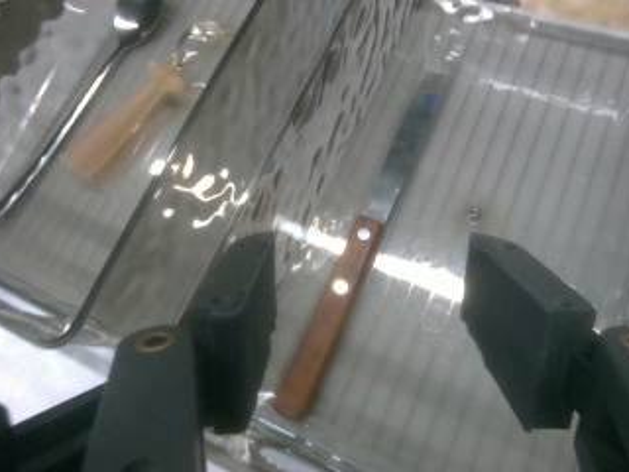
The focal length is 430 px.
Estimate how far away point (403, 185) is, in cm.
22.1
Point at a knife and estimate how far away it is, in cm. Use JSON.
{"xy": [313, 354], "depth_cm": 20.0}
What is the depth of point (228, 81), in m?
0.176
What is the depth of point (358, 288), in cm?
20.9
